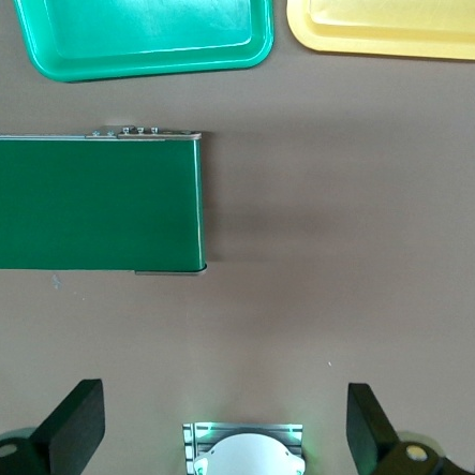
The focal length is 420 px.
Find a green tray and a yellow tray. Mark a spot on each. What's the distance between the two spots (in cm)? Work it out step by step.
Green tray: at (107, 30), depth ~ 43.3 cm
Yellow tray: at (462, 20), depth ~ 42.5 cm
Offset in the image plane ~ 37.0 cm
Depth offset = 43.3 - 42.5 = 0.8 cm
Straight-line distance = sqrt(offset in the image plane**2 + depth offset**2) = sqrt(37.0**2 + 0.8**2) = 37.0 cm
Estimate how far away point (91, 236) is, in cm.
45.8
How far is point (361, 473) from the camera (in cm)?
12.7
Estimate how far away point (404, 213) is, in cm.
51.9
